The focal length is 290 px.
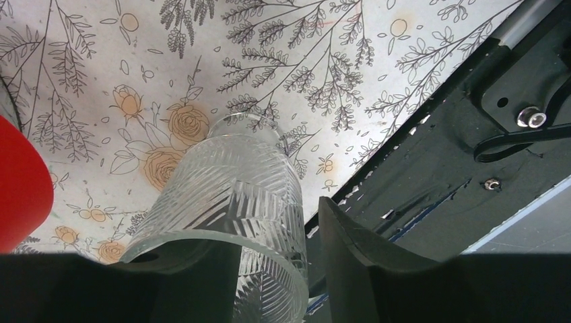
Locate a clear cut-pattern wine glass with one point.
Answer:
[229,188]

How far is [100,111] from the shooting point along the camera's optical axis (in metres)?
0.183

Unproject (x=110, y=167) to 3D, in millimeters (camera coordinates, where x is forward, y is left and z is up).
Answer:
(204, 125, -2)

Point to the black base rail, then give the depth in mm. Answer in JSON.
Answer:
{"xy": [438, 175], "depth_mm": 207}

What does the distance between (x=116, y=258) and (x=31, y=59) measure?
0.547ft

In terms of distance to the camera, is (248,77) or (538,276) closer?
(538,276)

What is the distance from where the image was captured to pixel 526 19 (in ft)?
0.514

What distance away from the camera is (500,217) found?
0.738 feet

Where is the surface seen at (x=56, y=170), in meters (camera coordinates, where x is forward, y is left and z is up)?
(0.205, 0.165, -0.004)

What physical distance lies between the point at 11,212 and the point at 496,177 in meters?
0.274

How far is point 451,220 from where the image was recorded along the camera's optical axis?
0.227 meters

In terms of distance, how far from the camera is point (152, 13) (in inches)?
6.08

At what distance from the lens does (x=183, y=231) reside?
0.090 meters

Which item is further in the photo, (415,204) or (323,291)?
(323,291)

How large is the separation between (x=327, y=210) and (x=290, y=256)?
0.030m

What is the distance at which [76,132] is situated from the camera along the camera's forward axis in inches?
7.48

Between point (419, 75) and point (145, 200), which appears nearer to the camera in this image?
point (419, 75)

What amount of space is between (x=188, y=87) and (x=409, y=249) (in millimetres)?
213

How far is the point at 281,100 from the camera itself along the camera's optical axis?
180 mm
